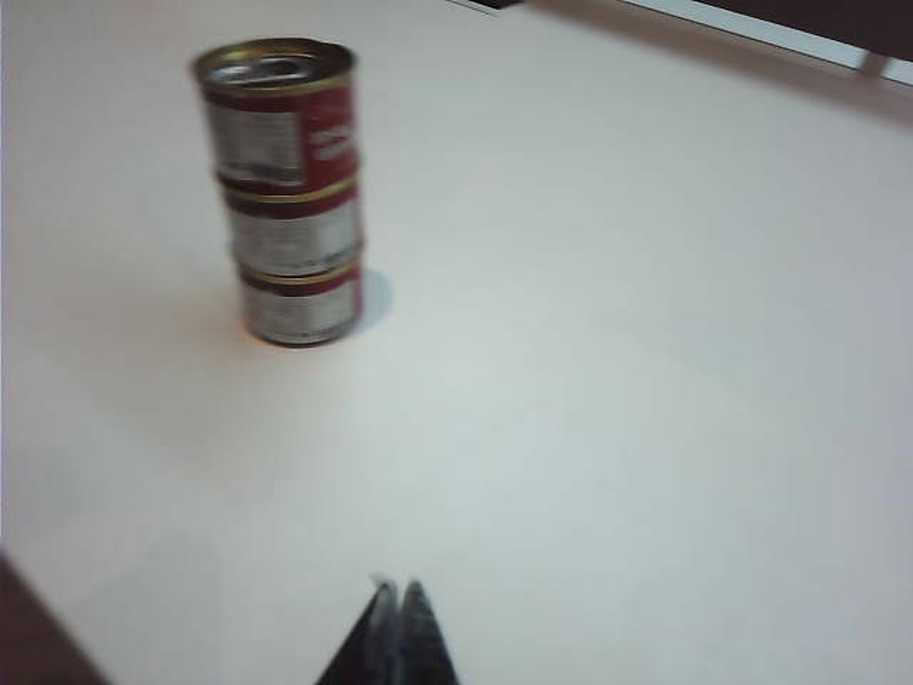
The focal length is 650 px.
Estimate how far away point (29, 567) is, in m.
0.196
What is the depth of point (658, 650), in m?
0.195
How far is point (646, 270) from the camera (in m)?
0.339
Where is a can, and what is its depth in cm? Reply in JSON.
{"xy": [277, 93], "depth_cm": 20.3}
